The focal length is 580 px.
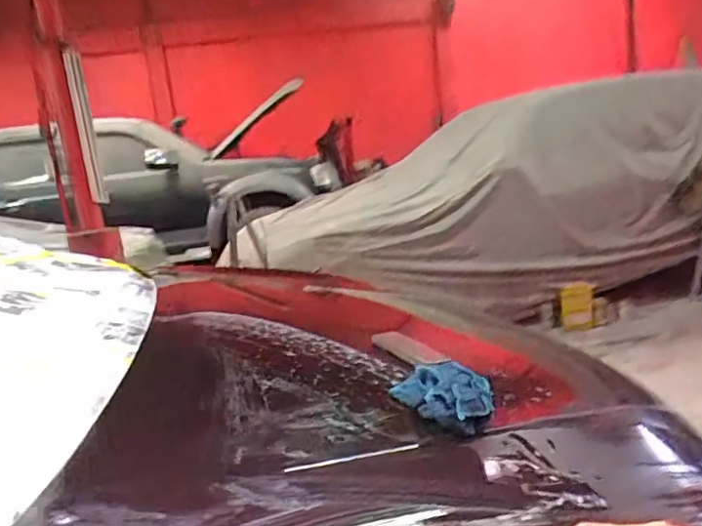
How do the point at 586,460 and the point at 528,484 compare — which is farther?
the point at 586,460

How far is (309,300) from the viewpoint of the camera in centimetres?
165.1

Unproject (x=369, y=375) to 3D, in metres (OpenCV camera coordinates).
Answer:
(0.022, 0.140, 0.721)

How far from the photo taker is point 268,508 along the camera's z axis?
46.0 cm

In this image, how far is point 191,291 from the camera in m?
1.567

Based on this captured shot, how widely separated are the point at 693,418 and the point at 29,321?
8.196ft

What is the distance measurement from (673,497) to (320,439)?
353mm

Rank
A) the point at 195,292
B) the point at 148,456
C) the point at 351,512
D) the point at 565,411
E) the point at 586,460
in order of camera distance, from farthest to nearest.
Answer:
the point at 195,292 → the point at 565,411 → the point at 586,460 → the point at 148,456 → the point at 351,512

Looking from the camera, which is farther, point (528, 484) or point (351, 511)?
point (528, 484)

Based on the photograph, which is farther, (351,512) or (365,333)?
(365,333)

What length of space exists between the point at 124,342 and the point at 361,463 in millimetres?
441

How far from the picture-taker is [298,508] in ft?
1.528

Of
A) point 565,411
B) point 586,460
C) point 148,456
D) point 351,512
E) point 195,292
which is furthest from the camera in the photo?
point 195,292

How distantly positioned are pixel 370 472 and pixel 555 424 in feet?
0.835

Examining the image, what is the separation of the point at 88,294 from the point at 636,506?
890mm

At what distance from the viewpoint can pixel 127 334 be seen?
2.813 feet

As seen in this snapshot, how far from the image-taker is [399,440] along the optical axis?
0.592 meters

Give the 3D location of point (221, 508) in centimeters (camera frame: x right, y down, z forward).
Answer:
(-10.4, 19.6, 45.4)

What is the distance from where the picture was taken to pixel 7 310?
2.808 feet

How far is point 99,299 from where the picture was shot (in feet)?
3.323

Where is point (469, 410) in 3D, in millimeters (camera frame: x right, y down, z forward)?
(121, 152, 601)

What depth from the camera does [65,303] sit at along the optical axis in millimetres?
927

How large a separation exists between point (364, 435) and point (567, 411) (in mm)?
280
